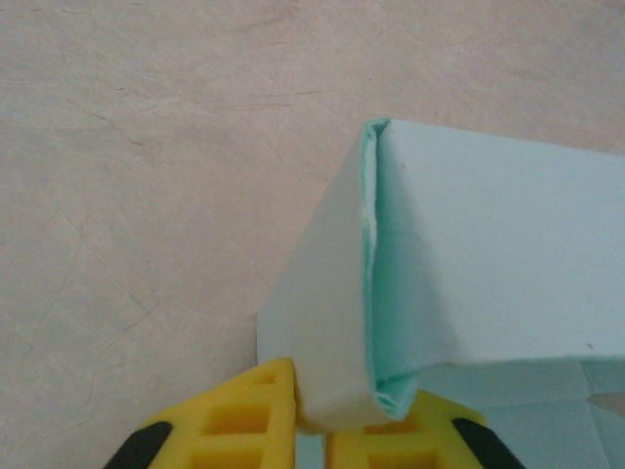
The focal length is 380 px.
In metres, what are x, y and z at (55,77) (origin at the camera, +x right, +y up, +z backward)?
(-0.107, 0.067, -0.160)

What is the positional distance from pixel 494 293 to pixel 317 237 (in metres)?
0.038

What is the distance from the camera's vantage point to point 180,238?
147mm

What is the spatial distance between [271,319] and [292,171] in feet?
0.265

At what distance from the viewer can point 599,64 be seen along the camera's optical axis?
0.318 metres

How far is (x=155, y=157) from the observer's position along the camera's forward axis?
15.8 centimetres

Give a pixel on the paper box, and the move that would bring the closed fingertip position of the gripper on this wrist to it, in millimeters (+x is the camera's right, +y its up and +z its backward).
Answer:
[487, 264], offset (27, 31, 34)

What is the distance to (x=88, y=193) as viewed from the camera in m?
0.143

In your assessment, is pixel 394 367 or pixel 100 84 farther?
pixel 100 84

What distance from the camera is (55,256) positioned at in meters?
0.131

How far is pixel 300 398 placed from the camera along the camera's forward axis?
81mm

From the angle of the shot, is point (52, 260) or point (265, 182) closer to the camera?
point (52, 260)

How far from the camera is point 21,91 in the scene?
0.502 ft

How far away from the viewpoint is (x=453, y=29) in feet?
0.895

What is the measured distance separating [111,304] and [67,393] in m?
0.029

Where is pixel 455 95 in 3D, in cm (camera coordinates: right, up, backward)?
(9.3, 8.8, -23.9)

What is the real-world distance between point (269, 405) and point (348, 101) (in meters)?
0.175

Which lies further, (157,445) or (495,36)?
(495,36)
